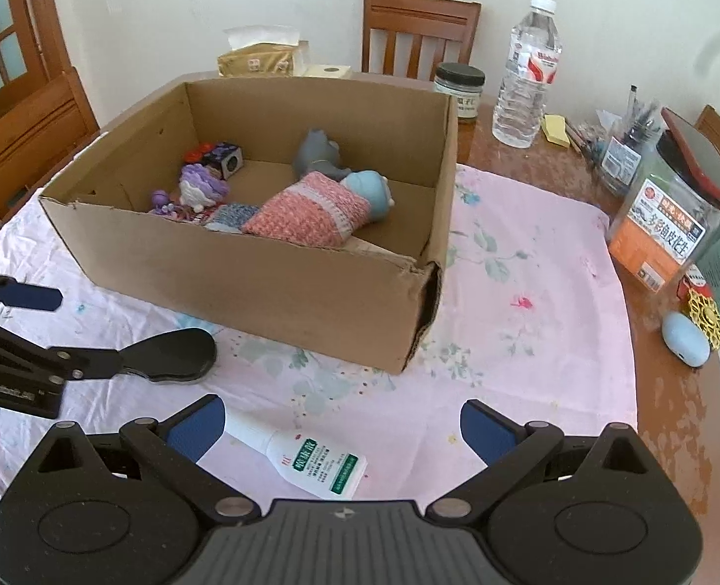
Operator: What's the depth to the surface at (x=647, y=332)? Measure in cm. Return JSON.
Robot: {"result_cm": 26.1}
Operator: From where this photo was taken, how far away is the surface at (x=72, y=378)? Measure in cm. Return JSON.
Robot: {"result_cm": 13.3}
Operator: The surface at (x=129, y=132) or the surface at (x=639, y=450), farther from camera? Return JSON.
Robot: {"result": "surface at (x=129, y=132)"}
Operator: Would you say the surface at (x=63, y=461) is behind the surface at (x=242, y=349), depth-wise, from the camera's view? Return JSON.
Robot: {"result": false}
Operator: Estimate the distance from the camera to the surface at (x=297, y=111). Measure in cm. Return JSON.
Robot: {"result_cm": 32.7}
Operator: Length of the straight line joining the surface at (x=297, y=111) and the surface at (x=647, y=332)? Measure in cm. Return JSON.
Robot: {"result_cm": 39.2}
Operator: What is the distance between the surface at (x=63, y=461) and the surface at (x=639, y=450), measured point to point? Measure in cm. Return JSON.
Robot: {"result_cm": 14.2}
